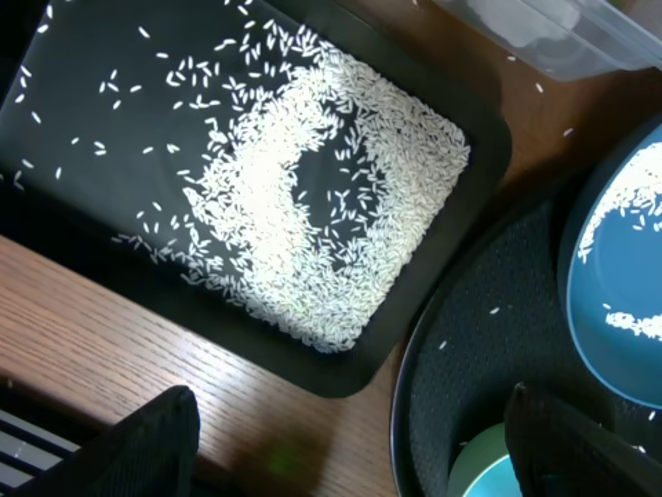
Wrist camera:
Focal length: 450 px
Input: Estimate depth: the point at (173, 257).
Output: Approximately 282 millimeters.
Input: Give me the depth of the point at (644, 254).
Output: Approximately 268 millimeters.
Input: Please tell me the depth of the point at (549, 39) as seen from the camera.
Output: Approximately 224 millimeters.
Input: Check whether the distance from the camera to the point at (468, 402) is below 150 millimeters. Return a boolean.
Output: False
Input: Find the depth of the point at (429, 312).
Output: Approximately 282 millimeters.
